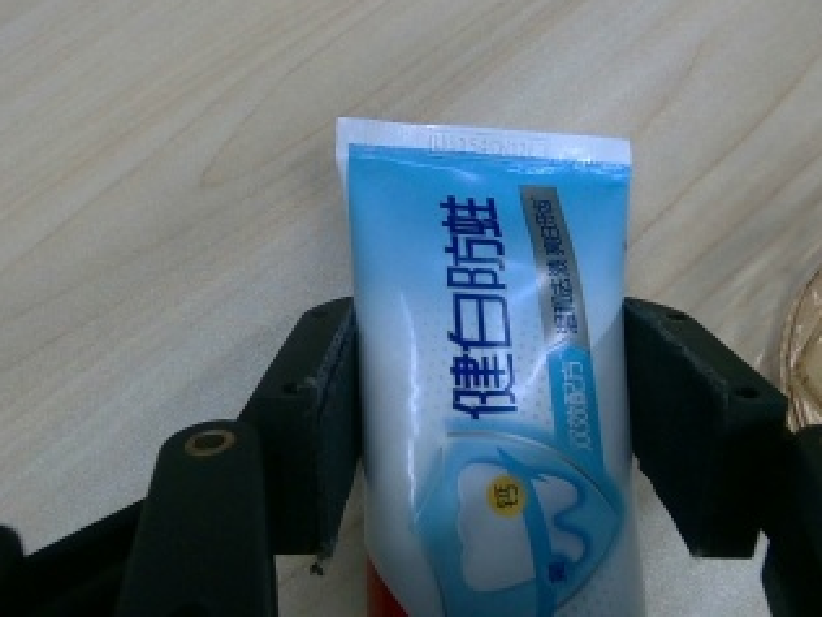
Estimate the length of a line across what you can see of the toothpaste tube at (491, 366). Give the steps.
Actual size ≈ 3.9 cm
Edges: (364, 370), (624, 363)
Size in the image = √((624 - 364)² + (370 - 363)²) = 260 px
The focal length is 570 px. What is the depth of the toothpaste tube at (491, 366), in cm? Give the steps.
Distance = focal length · actual size / size in the image = 570 · 3.9 / 260 = 8.6 cm
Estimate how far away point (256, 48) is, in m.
0.128
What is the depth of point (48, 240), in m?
0.117
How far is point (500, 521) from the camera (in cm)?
7.3
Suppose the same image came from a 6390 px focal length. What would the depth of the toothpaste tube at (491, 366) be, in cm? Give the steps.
Distance = focal length · actual size / size in the image = 6390 · 3.9 / 260 = 95.8 cm
